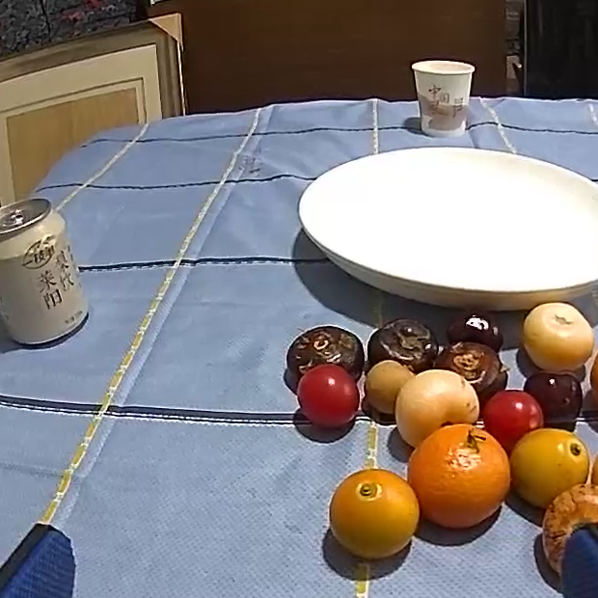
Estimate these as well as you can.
<question>Set the gripper width for the small orange at [461, 476]: how wide is it? Give it in millimeters. Digits only.</question>
<answer>43</answer>
<question>Of the white plate at [423, 224] and the drink can at [22, 241], which lies nearer to the camera?</question>
<answer>drink can</answer>
<question>What's the distance between the white plate at [423, 224] and the drink can at [22, 241]? Give it in millimeters. Digits only.</question>
<answer>303</answer>
<question>Depth reading at the small orange at [461, 476]? Give it in millimeters. Digits only.</question>
<answer>240</answer>
